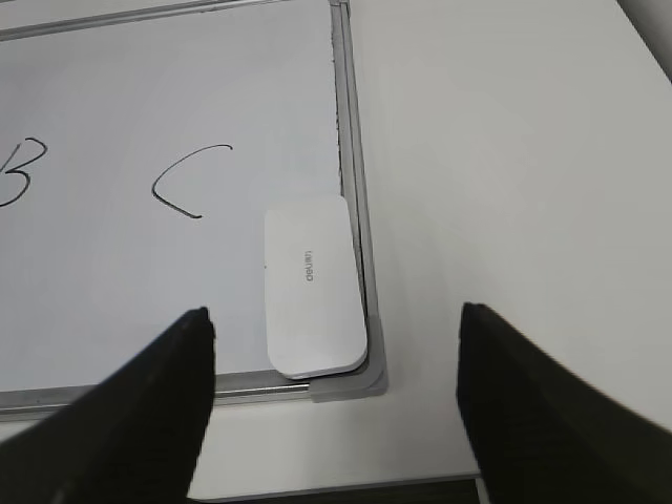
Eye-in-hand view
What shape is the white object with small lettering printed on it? It is a rectangle with rounded corners.
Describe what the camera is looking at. A whiteboard with a grey frame lies on a pale, smooth surface, with a few dark handwritten marks on it. A white object with small printed lettering rests near one of its corners. Two dark, blurry gripper fingers reach in from the bottom of the view.
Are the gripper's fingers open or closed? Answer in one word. Open
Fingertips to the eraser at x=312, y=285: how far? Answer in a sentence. It measures 218 millimeters.
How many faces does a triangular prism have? A triangular prism has five faces.
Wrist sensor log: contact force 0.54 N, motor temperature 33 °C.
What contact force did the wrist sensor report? The wrist sensor reported a contact force of 0.54 N.
